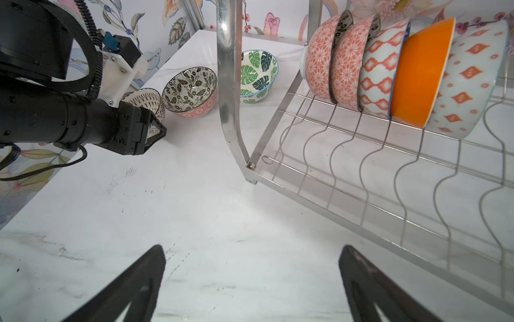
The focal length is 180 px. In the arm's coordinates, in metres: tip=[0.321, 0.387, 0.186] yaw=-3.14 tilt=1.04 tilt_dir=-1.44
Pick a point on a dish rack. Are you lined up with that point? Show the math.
Dish rack: at (226, 84)
Going straight down, the gripper lands at: (277, 269)
Gap right in the picture ≈ -0.024 m
Gap up in the picture ≈ 0.131 m
Picture right, in the arm's axes = (cos(yaw), sin(yaw)) = (cos(-3.14), sin(-3.14)) = (-1.000, -0.002)
Picture up, in the arm's axes = (-sin(yaw), cos(yaw)) = (0.002, -1.000)
Move = gap right × picture right + gap up × picture up = -0.024 × (-1.000, -0.002) + 0.131 × (0.002, -1.000) = (0.024, -0.131) m
Target = tip + move = (0.321, 0.387) + (0.024, -0.131) = (0.345, 0.256) m
Distance to move = √(0.024² + (-0.131)²) = 0.133 m
Lined up (within 0.02 m)? 0.133 ≥ 0.02, so no
